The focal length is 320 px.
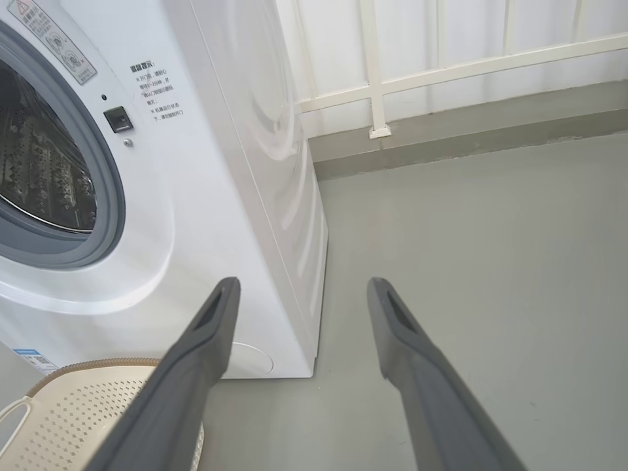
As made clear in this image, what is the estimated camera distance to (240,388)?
0.538m

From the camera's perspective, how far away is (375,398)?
1.575 feet

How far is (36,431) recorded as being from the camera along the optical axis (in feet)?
1.462

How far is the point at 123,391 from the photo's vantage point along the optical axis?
19.68 inches

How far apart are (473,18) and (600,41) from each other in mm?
357

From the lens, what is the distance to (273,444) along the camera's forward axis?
45.5 cm

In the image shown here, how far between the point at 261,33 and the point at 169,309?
38.9 cm

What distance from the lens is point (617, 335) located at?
476mm

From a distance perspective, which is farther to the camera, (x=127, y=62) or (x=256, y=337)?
(x=256, y=337)

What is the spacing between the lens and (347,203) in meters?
0.927

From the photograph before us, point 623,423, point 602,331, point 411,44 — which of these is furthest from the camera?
point 411,44

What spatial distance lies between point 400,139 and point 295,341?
2.515 ft

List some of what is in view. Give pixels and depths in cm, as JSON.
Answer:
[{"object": "basket", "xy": [71, 418], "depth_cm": 49.2}, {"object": "white railing", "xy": [372, 72], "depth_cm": 92.9}]

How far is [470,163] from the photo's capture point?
0.955m

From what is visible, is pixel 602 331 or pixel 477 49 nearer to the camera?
pixel 602 331

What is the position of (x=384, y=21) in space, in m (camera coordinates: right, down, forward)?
(0.195, -0.599, 0.894)

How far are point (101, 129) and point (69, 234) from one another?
251 mm

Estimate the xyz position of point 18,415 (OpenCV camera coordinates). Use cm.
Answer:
(-44.7, 27.5, 44.0)
